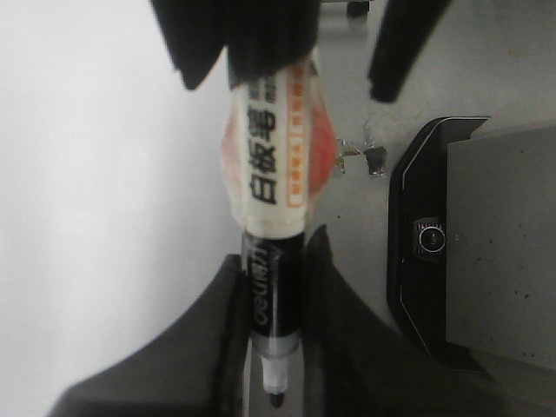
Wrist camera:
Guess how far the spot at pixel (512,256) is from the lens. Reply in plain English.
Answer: Approximately 625 mm.
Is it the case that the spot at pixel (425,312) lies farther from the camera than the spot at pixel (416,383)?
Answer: Yes
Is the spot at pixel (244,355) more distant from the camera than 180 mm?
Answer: No
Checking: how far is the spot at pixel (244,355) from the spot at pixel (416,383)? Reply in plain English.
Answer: Roughly 48 mm.
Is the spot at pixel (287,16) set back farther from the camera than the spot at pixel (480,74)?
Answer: No
